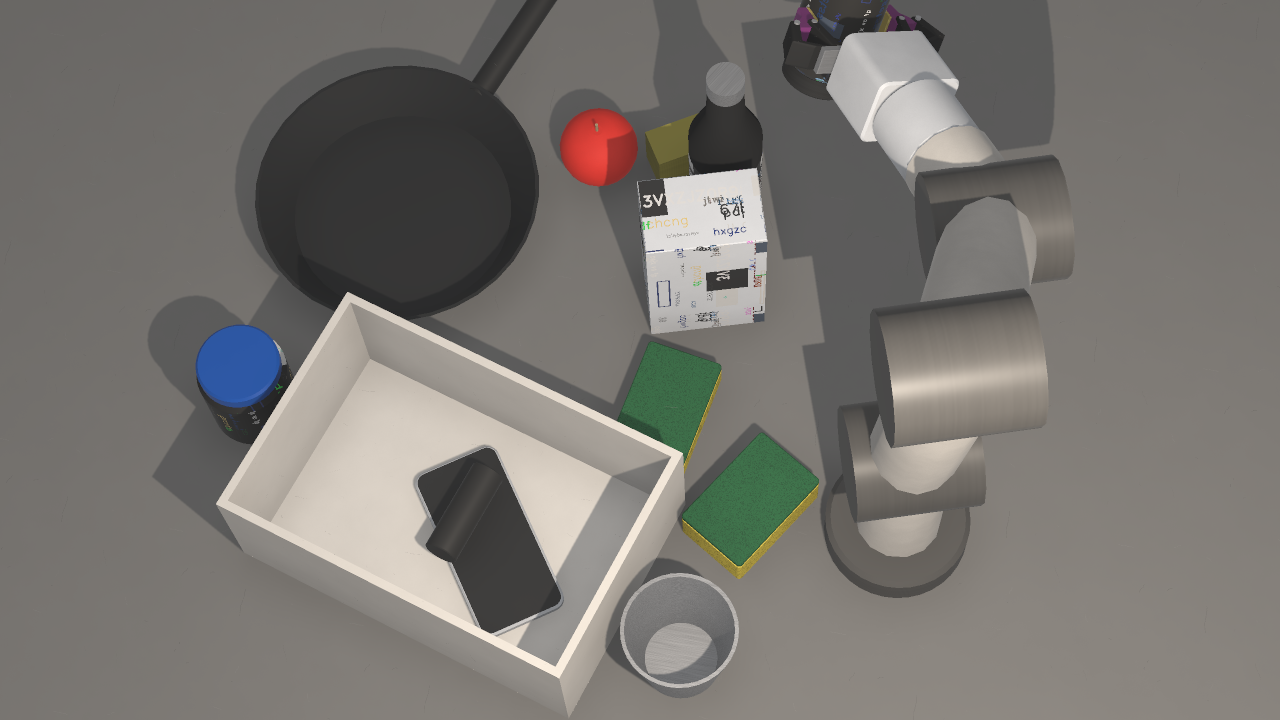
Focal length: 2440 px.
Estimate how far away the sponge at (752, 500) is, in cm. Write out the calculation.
True size ≈ 10.3 cm
Endpoints: (706, 551), (793, 458)
Size in the image = √((793 - 706)² + (551 - 458)²) = 127 px
Depth = focal length · true size / size in the image = 2440 · 10.3 / 127 = 197.9 cm
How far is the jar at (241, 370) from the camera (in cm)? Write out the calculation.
True size ≈ 7.9 cm
Endpoints: (213, 416), (265, 333)
Size in the image = √((265 - 213)² + (416 - 333)²) = 98 px
Depth = focal length · true size / size in the image = 2440 · 7.9 / 98 = 196.7 cm
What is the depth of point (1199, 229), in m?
2.065
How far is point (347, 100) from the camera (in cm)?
210.6
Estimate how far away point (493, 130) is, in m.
2.098
